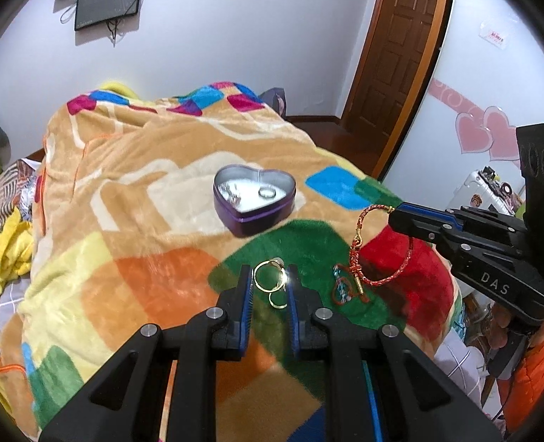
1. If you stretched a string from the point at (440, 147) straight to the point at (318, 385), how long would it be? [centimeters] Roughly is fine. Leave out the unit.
118
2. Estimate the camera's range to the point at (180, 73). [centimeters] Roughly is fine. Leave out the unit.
107
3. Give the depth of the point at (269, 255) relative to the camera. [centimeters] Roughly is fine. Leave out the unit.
22
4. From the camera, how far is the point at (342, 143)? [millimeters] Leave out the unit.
1814
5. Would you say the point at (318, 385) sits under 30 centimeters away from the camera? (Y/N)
Y.
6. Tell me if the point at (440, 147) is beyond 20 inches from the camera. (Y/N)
Y.
